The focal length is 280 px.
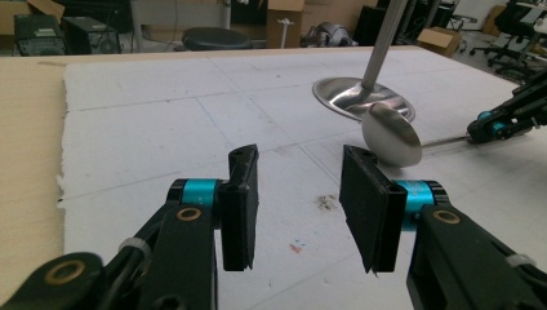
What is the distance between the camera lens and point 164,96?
1.095ft

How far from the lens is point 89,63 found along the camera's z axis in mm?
376

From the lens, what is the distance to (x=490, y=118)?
12.38 inches

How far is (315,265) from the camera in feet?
0.600

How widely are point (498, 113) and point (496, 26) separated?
4768mm

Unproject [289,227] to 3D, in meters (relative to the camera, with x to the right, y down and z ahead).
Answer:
(0.012, 0.053, 0.204)

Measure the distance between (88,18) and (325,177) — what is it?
5.998ft

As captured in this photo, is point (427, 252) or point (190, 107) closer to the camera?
point (427, 252)

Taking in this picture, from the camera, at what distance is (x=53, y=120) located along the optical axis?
0.957 feet

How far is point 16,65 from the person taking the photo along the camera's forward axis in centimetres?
38.2

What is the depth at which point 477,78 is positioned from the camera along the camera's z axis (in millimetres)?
591

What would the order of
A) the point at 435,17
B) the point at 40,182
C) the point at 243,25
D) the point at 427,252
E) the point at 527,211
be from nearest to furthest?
the point at 427,252 → the point at 40,182 → the point at 527,211 → the point at 243,25 → the point at 435,17

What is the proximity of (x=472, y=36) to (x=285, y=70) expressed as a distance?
5208 millimetres

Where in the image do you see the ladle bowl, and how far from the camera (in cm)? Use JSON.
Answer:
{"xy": [391, 136], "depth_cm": 25.5}

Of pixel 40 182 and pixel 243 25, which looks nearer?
pixel 40 182

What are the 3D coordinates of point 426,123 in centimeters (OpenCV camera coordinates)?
(20.7, -4.3, 37.8)

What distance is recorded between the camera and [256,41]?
2.560 metres

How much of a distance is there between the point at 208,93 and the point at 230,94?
28 mm
